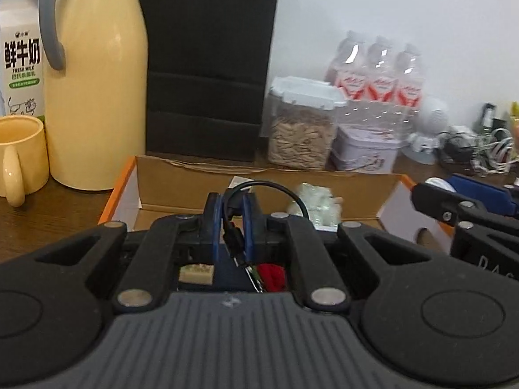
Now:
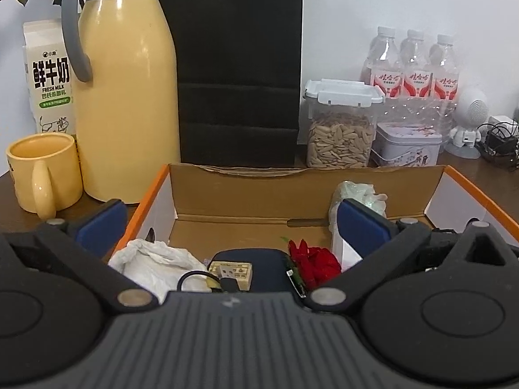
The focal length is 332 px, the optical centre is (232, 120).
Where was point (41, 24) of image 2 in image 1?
[15, 3]
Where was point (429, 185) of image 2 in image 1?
[384, 191]
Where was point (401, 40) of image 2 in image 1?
[369, 44]
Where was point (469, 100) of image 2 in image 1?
[431, 109]
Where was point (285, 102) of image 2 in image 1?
[250, 97]
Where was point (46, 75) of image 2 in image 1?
[17, 55]
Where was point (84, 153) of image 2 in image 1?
[52, 138]
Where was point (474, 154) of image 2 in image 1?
[430, 160]
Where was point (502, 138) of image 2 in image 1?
[460, 148]
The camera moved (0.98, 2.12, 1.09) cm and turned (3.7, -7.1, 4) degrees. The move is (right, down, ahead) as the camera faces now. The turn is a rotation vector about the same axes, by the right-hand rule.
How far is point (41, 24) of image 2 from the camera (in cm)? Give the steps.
Match in image 1: (15, 3)
Lens distortion: too large to triangulate
Depth ≈ 44.5 cm
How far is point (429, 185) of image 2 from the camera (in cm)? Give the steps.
Match in image 1: (384, 191)
Lens distortion: too large to triangulate
Depth ≈ 34.0 cm
